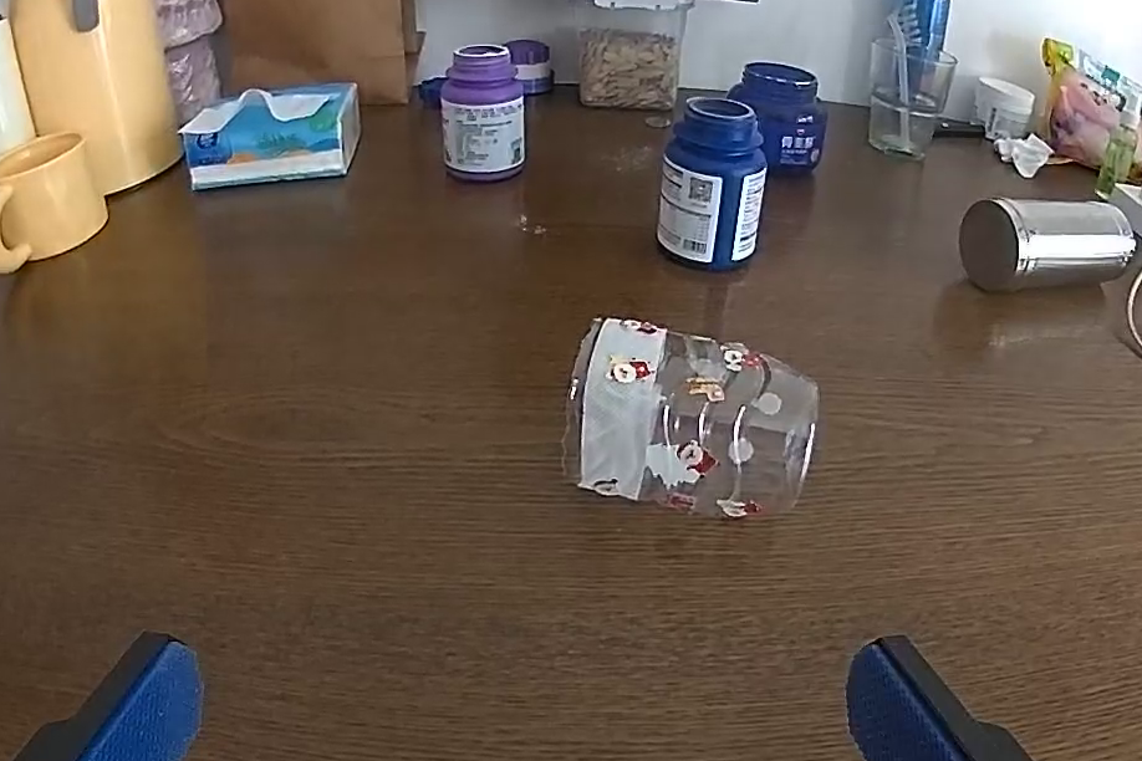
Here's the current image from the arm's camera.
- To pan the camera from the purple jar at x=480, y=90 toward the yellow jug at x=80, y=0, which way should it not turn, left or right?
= right
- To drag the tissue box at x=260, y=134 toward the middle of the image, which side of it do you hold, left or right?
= right
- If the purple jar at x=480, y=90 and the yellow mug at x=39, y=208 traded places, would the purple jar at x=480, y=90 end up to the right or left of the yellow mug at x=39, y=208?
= left
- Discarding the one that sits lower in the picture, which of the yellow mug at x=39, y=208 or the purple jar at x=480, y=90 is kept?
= the purple jar
